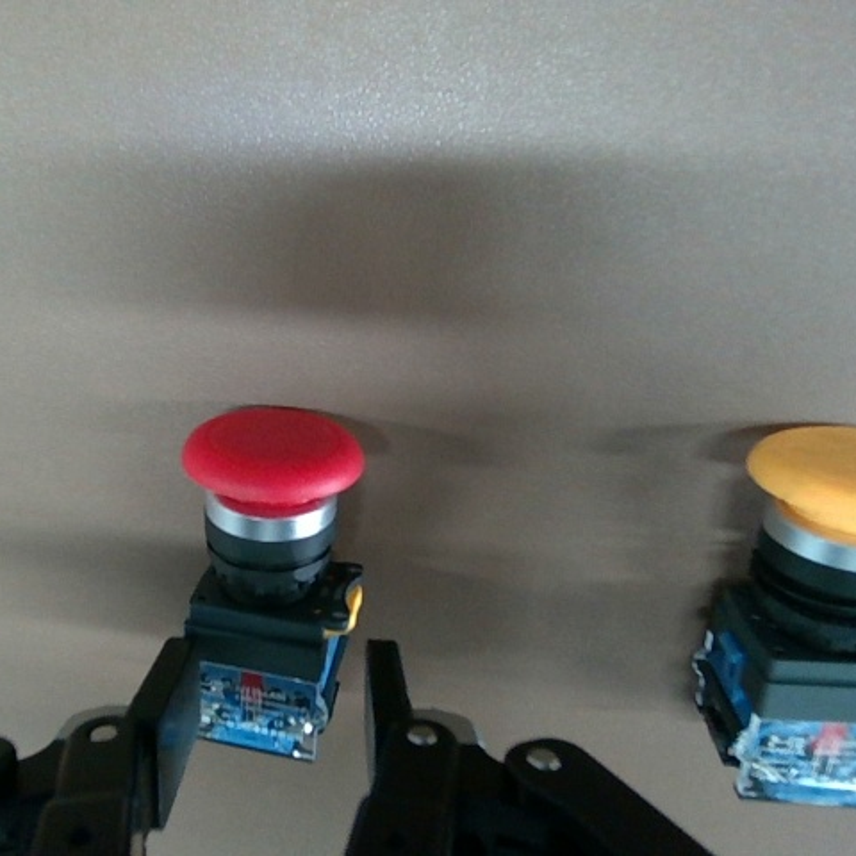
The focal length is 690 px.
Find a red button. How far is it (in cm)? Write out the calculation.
Pixel: (273, 462)
Opposite edges: (182, 461), (362, 461)
Span in the image = 362 − 182 = 180 px
Actual span ≈ 3.8 cm
Depth = focal length × actual span ÷ span in the image = 690 × 3.8 ÷ 180 = 14.6 cm
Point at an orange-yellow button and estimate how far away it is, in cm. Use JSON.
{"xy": [831, 473], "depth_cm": 13.4}
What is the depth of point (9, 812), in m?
0.105
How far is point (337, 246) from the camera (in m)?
0.151
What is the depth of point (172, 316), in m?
0.161
